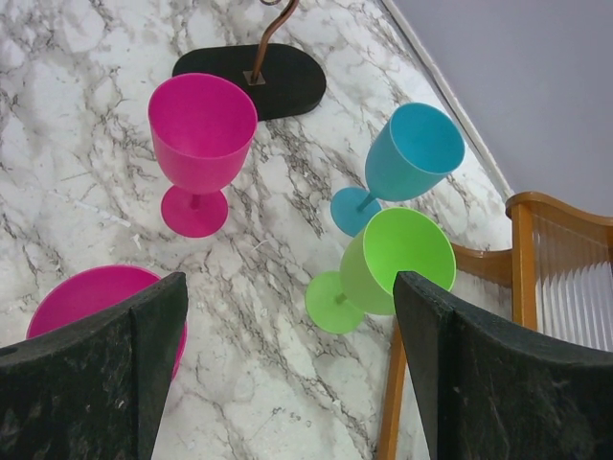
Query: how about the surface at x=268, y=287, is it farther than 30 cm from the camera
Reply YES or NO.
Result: YES
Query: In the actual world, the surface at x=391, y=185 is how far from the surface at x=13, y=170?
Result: around 39.5 cm
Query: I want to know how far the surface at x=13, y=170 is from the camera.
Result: around 39.3 cm
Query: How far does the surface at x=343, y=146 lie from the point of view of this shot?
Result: around 54.2 cm
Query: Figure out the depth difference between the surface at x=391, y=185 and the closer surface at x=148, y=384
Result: around 26.7 cm
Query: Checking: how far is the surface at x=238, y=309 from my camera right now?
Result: around 40.7 cm
